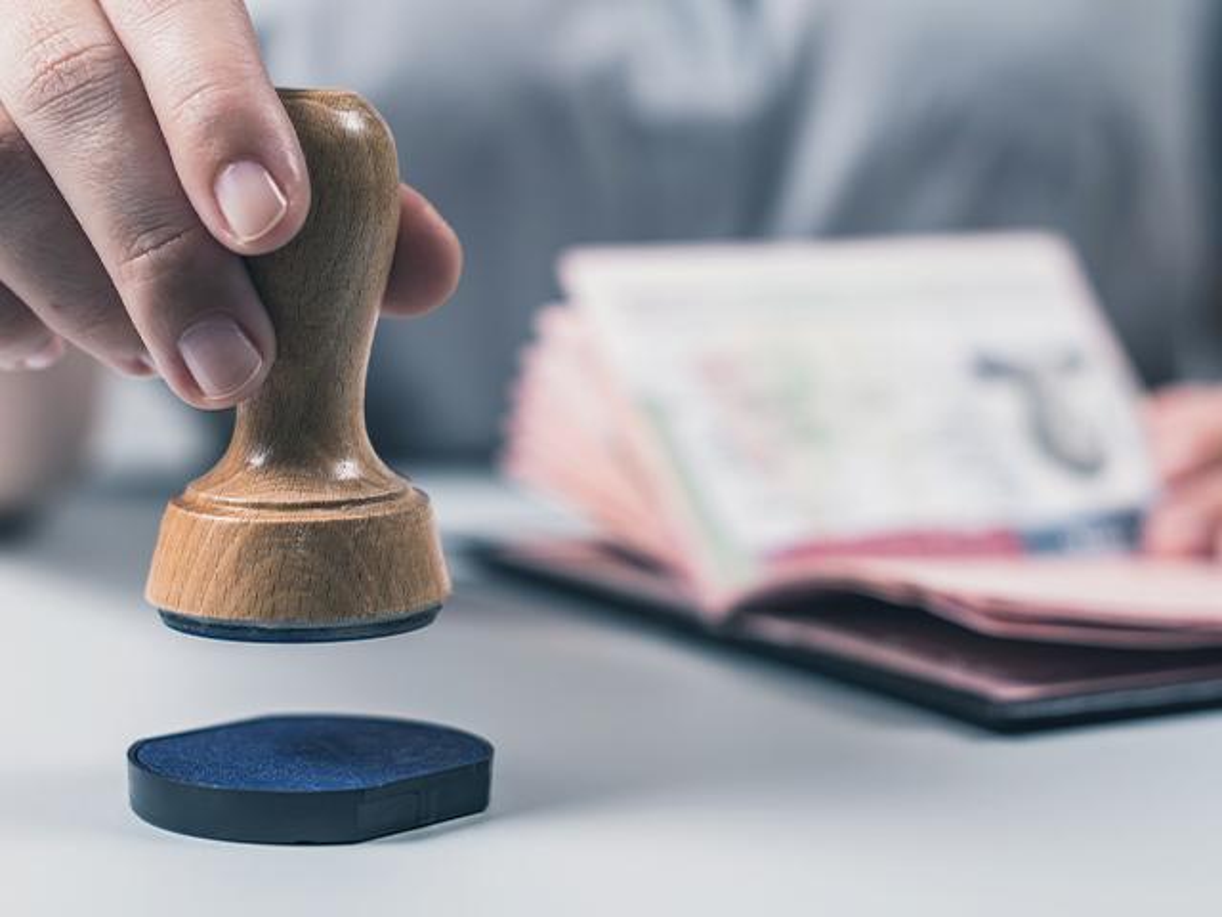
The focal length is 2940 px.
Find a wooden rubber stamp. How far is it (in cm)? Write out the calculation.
Location: (312, 434)
Endpoints: (285, 640), (354, 98)
Size in pixels = √((354 - 285)² + (640 - 98)²) = 546 px
Actual size ≈ 7.8 cm
Depth = focal length · actual size / size in pixels = 2940 · 7.8 / 546 = 42.0 cm
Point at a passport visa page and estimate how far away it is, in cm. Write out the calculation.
Location: (869, 400)
Endpoints: (606, 360), (1144, 446)
Size in pixels = √((1144 - 606)² + (446 - 360)²) = 545 px
Actual size ≈ 12.0 cm
Depth = focal length · actual size / size in pixels = 2940 · 12.0 / 545 = 64.7 cm
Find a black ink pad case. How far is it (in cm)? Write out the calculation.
Location: (308, 780)
Endpoints: (128, 784), (491, 772)
Size in pixels = √((491 - 128)² + (784 - 772)²) = 363 px
Actual size ≈ 5.3 cm
Depth = focal length · actual size / size in pixels = 2940 · 5.3 / 363 = 42.9 cm
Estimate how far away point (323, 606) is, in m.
0.41
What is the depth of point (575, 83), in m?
0.88
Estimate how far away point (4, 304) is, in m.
0.47
